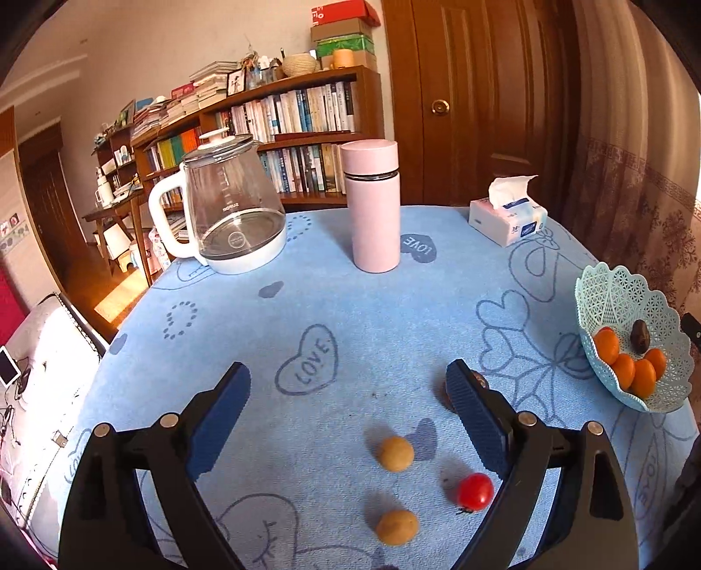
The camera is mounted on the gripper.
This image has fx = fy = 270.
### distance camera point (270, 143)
~40 in

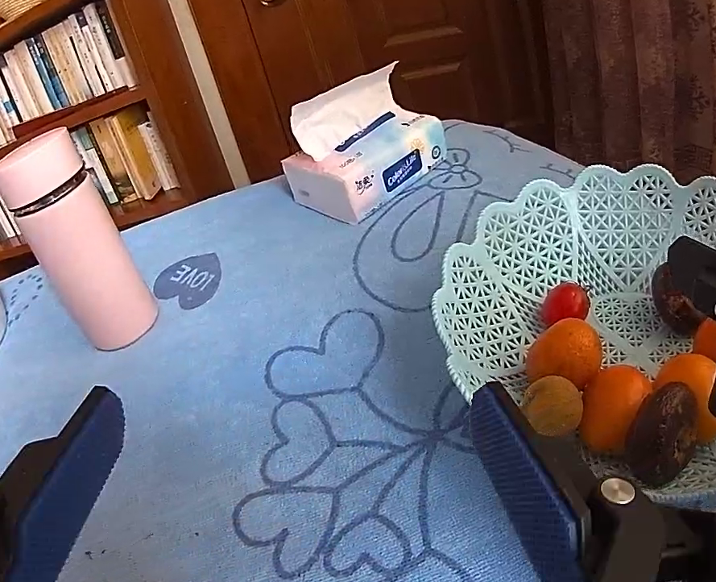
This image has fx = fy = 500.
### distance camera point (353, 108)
~17 in

